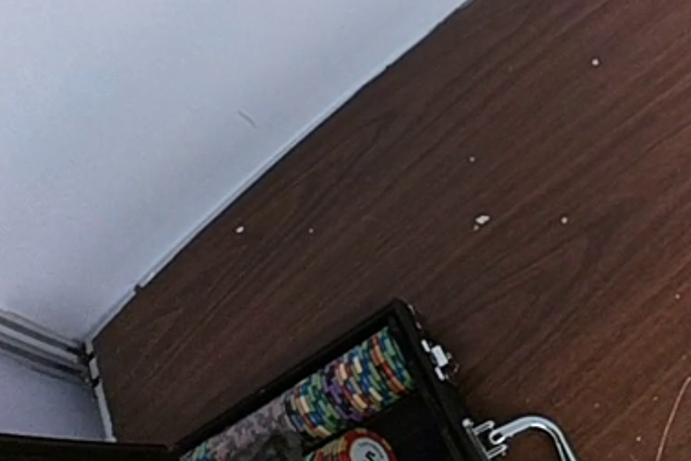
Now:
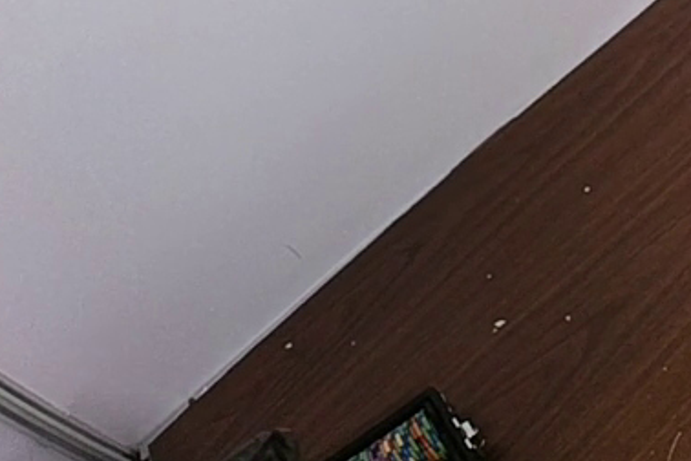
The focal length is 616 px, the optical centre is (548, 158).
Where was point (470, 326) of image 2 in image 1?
[447, 220]
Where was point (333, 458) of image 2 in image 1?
[284, 376]
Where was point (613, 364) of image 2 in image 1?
[616, 284]
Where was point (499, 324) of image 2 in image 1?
[482, 220]
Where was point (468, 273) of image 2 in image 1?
[448, 154]
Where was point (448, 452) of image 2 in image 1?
[415, 383]
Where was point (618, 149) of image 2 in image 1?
[635, 17]
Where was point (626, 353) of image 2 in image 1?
[632, 272]
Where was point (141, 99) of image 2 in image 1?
out of view
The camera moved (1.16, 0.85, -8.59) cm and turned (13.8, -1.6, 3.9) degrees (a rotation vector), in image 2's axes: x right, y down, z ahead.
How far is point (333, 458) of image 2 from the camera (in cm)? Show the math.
Match in image 1: (284, 376)
Lens distortion: too large to triangulate
Estimated depth ≈ 38.1 cm
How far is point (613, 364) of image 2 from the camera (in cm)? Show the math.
Match in image 1: (616, 284)
Lens distortion: too large to triangulate
Estimated depth ≈ 40.7 cm
